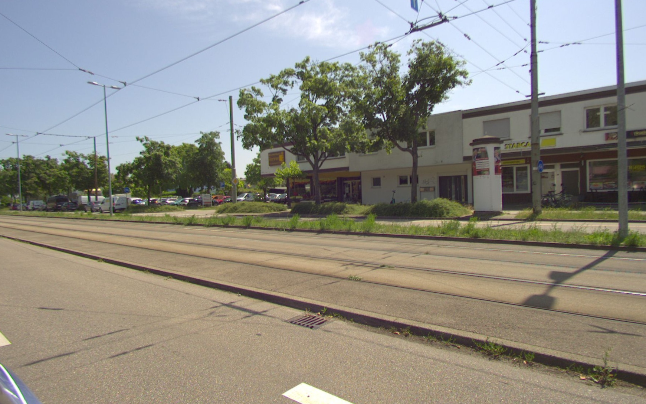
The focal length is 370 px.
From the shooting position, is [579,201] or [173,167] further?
[173,167]

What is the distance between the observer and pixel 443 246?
32.3ft

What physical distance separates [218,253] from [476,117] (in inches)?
907

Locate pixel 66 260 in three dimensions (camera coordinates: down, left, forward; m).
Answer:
(1.55, 6.96, 9.76)

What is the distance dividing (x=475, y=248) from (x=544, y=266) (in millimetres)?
2266

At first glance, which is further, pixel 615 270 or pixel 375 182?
pixel 375 182

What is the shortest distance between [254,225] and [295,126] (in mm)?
12857

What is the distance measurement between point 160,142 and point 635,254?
48.1 m

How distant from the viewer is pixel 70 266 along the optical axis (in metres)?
8.96

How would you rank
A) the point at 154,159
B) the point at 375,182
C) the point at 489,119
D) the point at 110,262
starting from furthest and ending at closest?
the point at 154,159 > the point at 375,182 > the point at 489,119 > the point at 110,262

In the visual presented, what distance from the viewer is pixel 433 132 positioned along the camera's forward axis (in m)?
31.9

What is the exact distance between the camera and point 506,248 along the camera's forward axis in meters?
9.18

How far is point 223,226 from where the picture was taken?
56.6 feet

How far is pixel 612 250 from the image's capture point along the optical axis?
27.7 feet

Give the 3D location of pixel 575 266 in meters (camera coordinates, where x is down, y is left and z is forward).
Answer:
(1.14, -4.60, 6.97)

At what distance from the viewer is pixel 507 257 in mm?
8007

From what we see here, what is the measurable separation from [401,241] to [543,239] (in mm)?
3499

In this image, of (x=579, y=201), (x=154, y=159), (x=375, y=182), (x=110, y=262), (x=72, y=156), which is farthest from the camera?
(x=72, y=156)

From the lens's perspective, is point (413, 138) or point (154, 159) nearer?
point (413, 138)

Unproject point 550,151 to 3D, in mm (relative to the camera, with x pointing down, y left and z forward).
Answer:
(-3113, -14456, 24205)

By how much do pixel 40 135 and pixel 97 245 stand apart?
551 inches

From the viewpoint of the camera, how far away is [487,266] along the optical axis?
7.14 metres

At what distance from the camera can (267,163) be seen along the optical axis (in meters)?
40.5
